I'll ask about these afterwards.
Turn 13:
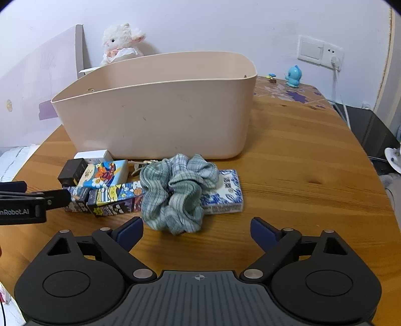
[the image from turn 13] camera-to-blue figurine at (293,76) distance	45.5 centimeters
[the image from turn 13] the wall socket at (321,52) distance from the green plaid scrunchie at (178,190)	63.9 centimeters
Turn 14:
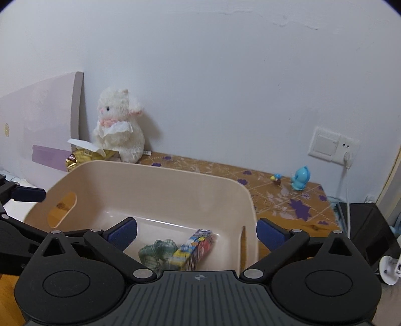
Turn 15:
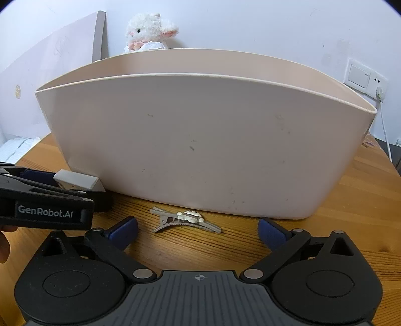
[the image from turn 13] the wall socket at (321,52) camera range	41.4 centimeters
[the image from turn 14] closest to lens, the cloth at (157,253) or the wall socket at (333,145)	the cloth
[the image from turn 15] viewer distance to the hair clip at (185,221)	16.0 centimeters
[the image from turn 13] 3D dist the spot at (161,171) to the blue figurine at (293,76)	51.1 centimeters
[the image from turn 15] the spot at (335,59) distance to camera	34.7 centimeters
